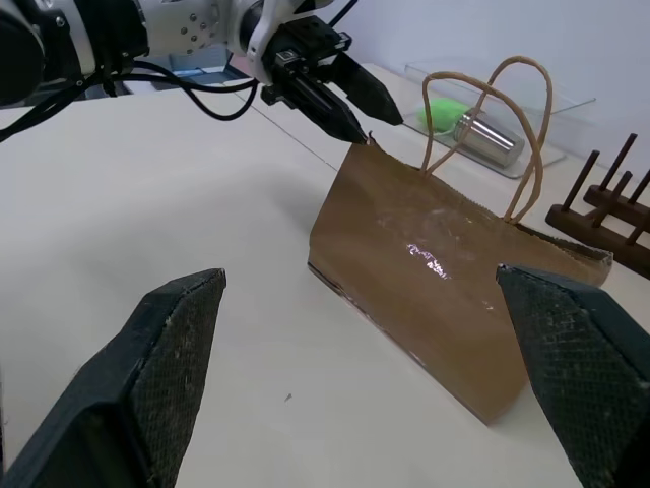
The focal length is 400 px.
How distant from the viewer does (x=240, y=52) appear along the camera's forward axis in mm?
316

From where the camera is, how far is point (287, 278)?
36.1cm

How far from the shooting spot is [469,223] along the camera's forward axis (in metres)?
0.259

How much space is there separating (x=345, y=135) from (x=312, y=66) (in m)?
0.056

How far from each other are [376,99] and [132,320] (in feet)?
0.895

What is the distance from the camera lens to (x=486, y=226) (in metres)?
0.252

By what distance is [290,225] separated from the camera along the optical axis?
1.390ft

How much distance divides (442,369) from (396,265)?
0.267ft

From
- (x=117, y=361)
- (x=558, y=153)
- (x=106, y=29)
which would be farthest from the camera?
(x=558, y=153)

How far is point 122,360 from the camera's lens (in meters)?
0.061

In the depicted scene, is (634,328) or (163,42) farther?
(163,42)

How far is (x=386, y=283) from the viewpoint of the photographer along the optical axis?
30.9 cm

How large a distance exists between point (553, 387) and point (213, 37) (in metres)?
0.333

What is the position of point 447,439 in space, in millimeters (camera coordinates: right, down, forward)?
(82, 128, 257)

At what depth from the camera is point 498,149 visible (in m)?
0.572

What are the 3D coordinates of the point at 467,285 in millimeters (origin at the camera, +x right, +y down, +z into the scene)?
(97, 28, 263)

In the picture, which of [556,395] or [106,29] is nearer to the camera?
[556,395]

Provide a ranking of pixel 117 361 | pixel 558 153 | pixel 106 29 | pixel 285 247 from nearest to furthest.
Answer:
pixel 117 361, pixel 106 29, pixel 285 247, pixel 558 153

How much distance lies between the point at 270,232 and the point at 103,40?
0.215 meters

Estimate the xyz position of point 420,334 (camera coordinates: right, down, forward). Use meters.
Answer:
(0.074, 0.068, 0.295)

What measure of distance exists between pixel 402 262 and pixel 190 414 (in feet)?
0.772

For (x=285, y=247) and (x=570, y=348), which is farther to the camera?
(x=285, y=247)

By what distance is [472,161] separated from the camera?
0.591 m
